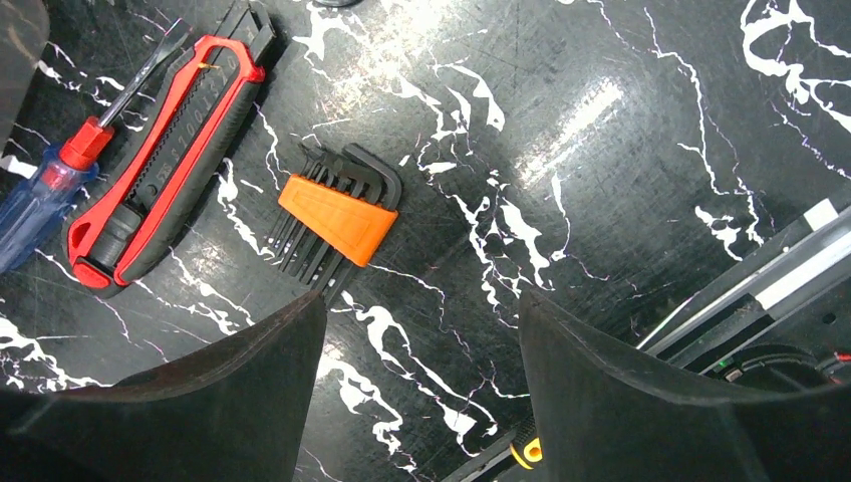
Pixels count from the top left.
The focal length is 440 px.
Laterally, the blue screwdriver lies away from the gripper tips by 170mm to the left.
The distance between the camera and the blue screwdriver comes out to 197mm.
